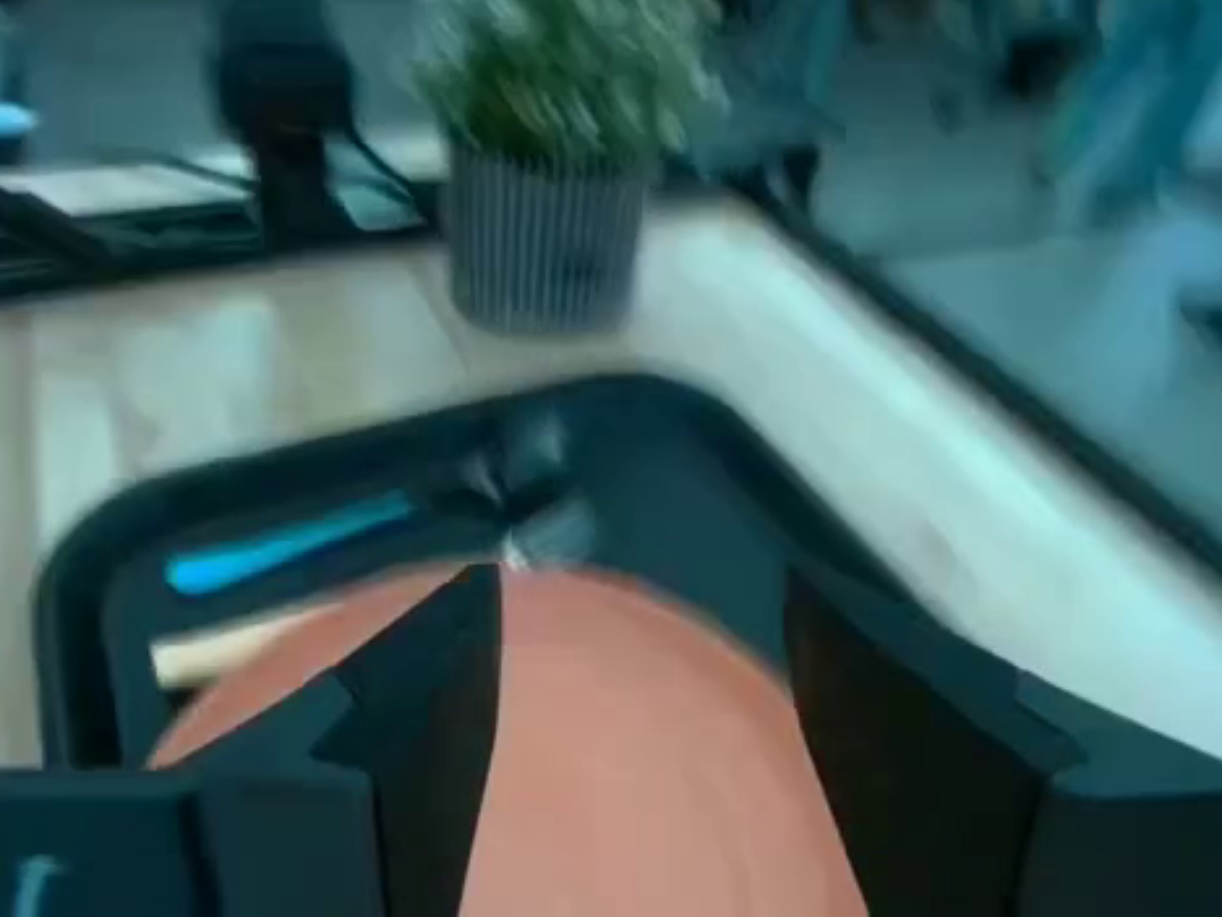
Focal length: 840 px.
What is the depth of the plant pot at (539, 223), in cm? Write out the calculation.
True size ≈ 11.3 cm
Edges: (447, 233), (633, 260)
Apparent size = √((633 - 447)² + (260 - 233)²) = 188 px
Depth = focal length × true size / apparent size = 840 × 11.3 / 188 = 50.5 cm
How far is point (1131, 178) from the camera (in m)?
2.549
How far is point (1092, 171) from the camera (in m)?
2.613
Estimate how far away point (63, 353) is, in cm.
48.1
